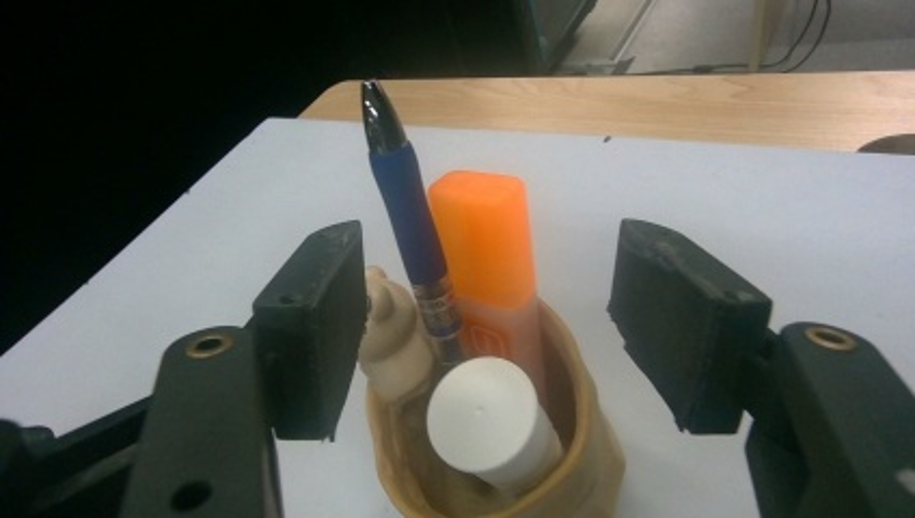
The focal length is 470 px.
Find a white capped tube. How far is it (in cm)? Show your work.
Position in the image: (486, 421)
Endpoints: (439, 454), (538, 405)
Span in the image = √((538 − 439)² + (454 − 405)²) = 110 px
Actual span ≈ 2.5 cm
Depth = focal length × actual span / span in the image = 470 × 2.5 / 110 = 10.7 cm
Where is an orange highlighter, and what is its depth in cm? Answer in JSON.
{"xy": [486, 260], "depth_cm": 12.4}
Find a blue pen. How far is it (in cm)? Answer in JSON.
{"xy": [404, 203], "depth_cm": 12.1}
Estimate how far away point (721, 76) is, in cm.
33.7
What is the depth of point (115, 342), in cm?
35.1
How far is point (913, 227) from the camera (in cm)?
19.9
